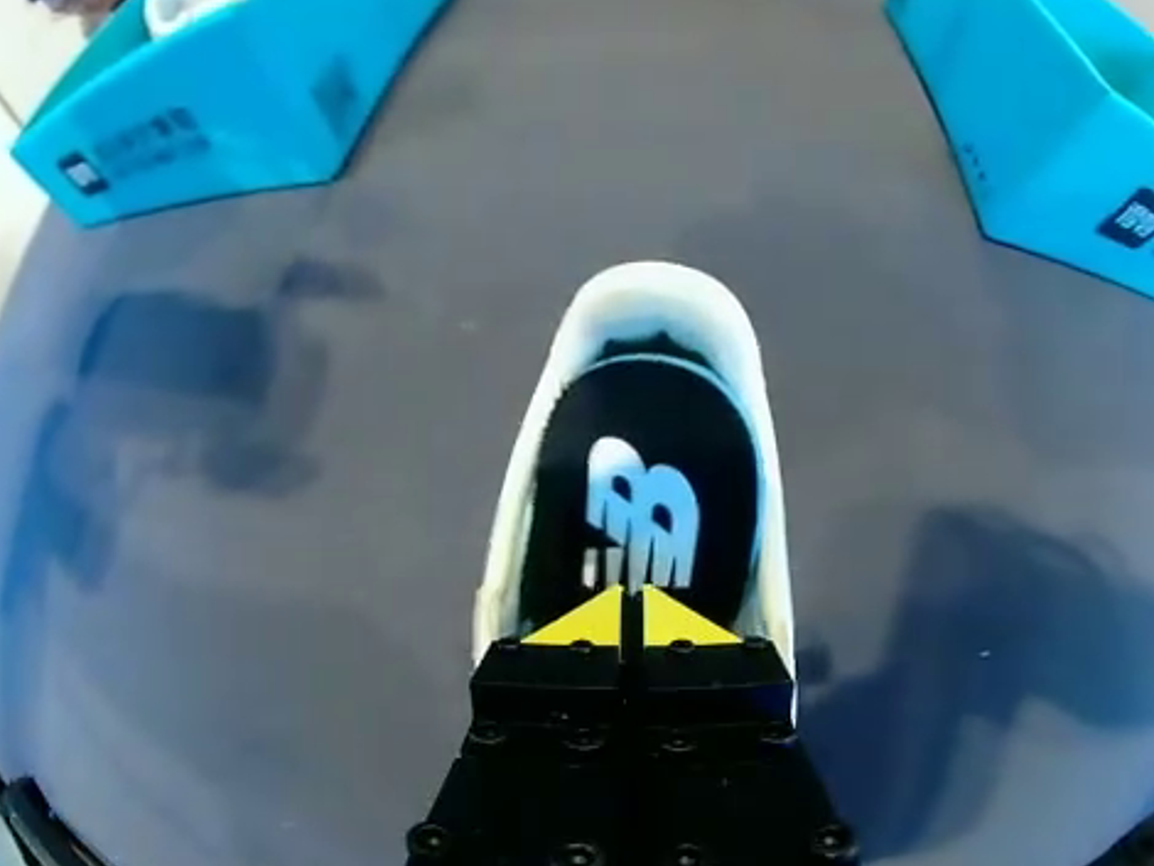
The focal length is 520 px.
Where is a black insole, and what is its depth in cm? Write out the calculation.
Location: (678, 501)
Opposite edges: (534, 496), (757, 496)
Size in pixels = 757 - 534 = 223 px
Real size ≈ 5.4 cm
Depth = focal length · real size / size in pixels = 520 · 5.4 / 223 = 12.6 cm
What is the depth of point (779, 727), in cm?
6.9
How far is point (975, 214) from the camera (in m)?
0.269
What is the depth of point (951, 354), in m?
0.236
